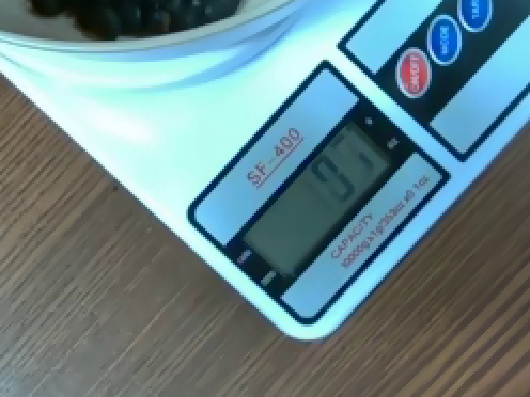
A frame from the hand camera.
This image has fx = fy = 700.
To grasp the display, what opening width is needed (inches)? roughly 0.8 inches
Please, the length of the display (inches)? 2.0 inches.
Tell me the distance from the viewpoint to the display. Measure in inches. Depth: 8.8 inches.
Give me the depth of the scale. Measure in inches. Approximately 8.8 inches.
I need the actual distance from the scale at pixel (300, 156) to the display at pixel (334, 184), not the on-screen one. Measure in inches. Approximately 0.6 inches.
